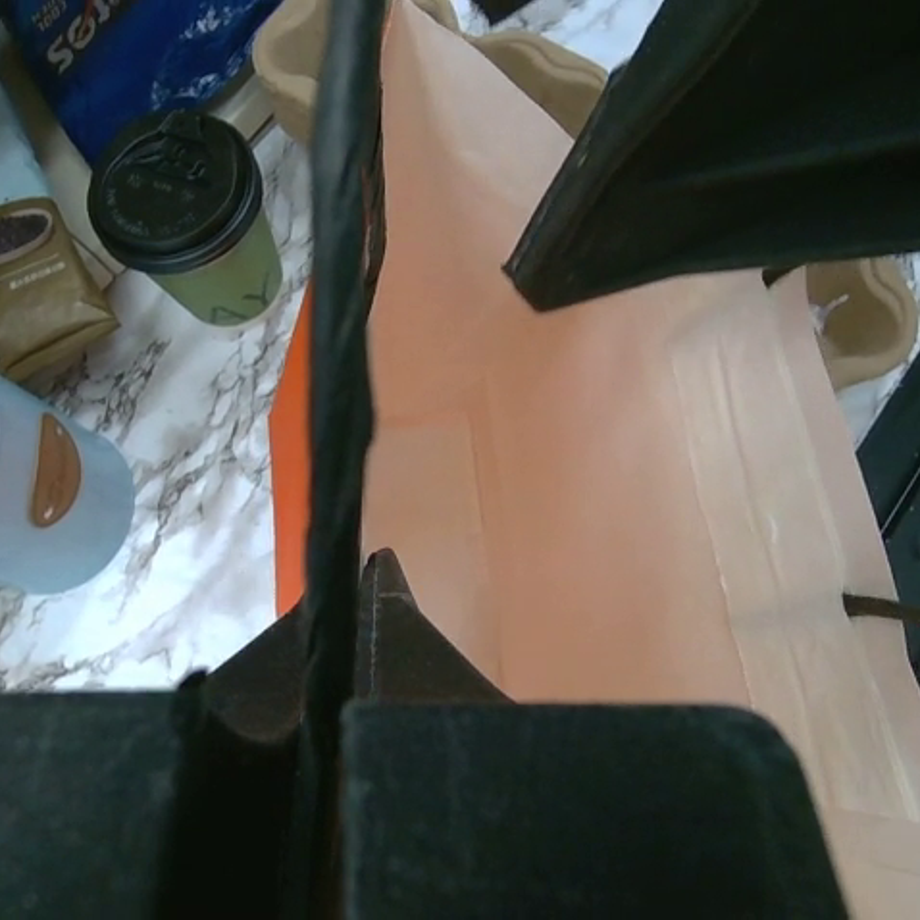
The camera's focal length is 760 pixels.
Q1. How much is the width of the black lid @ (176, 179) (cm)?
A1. About 8.7 cm.

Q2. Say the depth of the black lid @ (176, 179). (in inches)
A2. About 14.7 in.

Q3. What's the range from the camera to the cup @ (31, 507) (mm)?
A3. About 358 mm.

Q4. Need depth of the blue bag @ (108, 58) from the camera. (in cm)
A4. About 46.6 cm.

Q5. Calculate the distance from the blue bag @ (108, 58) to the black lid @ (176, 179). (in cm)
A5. About 16.1 cm.

